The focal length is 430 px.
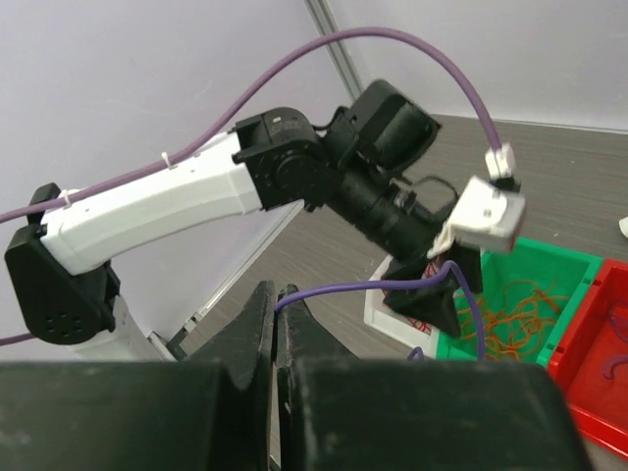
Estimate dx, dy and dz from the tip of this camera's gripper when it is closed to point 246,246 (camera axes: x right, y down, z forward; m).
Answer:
(-0.141, 0.006, 0.814)

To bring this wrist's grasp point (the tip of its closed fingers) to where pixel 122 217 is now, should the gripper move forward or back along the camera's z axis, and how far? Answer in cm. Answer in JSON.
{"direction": "forward", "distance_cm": 18.3}

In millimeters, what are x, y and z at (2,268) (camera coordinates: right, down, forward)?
(-517, 54, 662)

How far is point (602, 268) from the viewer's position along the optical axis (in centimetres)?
48.0

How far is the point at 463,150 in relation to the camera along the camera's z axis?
0.817 m

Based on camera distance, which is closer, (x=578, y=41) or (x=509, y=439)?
(x=509, y=439)

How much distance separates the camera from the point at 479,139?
2.677 feet

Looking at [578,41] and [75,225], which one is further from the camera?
[578,41]

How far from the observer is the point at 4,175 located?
2.064 ft

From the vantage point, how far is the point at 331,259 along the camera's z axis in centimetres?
78.7

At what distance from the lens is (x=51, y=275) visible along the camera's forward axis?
33.3cm

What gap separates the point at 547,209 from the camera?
25.74 inches

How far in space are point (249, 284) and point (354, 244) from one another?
8.93 inches

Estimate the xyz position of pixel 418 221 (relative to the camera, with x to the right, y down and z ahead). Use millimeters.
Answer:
(92, -12, 383)

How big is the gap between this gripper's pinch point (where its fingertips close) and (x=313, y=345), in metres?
0.063

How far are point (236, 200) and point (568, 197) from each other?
53.5 centimetres

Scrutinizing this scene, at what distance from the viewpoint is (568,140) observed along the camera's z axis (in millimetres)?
721

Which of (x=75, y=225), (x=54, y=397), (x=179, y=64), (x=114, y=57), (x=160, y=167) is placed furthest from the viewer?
(x=179, y=64)

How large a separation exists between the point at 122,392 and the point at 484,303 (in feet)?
1.990

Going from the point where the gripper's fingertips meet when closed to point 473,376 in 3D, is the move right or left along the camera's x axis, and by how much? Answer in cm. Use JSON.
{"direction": "right", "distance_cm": 2.7}

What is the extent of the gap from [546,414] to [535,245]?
561 millimetres

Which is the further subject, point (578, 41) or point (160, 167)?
point (578, 41)

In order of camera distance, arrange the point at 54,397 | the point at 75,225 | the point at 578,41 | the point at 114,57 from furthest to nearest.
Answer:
the point at 114,57, the point at 578,41, the point at 75,225, the point at 54,397

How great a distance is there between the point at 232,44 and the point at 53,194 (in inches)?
22.11

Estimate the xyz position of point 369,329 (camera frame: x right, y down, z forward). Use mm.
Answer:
(84, 144, 655)

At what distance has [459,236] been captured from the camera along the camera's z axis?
329 millimetres

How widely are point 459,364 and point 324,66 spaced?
1.016 m
